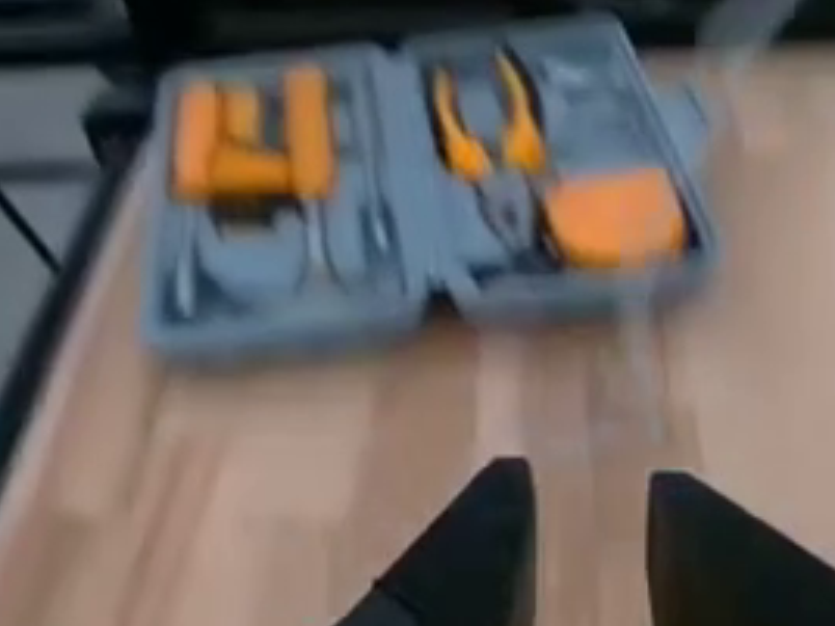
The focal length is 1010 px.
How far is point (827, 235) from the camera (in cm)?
46.4
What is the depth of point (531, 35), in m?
0.545
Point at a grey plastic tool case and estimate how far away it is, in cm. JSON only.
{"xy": [285, 313], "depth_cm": 41.7}
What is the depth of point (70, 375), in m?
0.424
